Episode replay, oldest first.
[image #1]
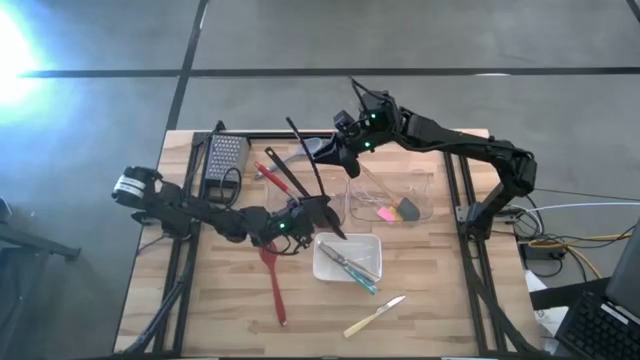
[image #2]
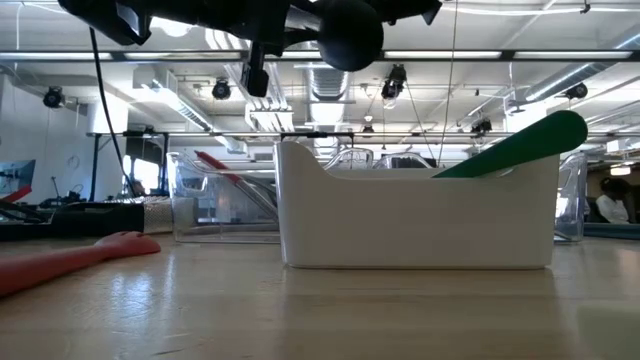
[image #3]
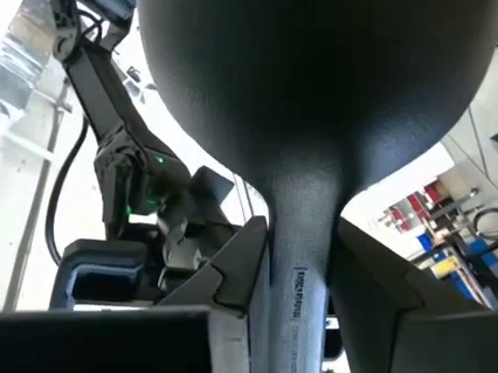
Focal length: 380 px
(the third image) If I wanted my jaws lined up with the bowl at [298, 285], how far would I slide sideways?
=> left by 0.2 centimetres
